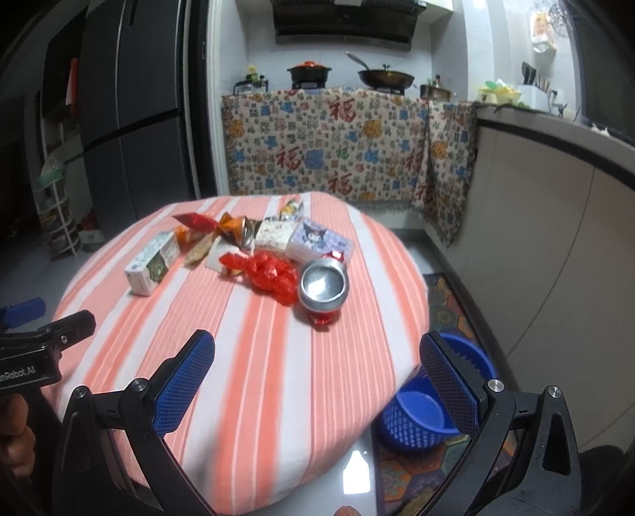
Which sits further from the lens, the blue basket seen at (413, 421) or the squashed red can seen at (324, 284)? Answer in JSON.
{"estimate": "blue basket"}

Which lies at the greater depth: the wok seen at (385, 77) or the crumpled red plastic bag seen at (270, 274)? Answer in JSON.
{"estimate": "wok"}

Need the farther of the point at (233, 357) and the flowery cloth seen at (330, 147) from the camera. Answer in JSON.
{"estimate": "flowery cloth seen at (330, 147)"}

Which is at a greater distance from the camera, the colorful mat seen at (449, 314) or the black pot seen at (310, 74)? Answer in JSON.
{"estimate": "black pot"}

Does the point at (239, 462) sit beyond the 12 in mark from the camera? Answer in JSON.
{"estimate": false}

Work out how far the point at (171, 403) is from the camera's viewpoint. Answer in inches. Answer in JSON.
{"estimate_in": 2.5}

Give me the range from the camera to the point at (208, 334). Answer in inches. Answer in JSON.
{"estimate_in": 4.0}

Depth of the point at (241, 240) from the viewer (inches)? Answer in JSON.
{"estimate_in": 13.7}

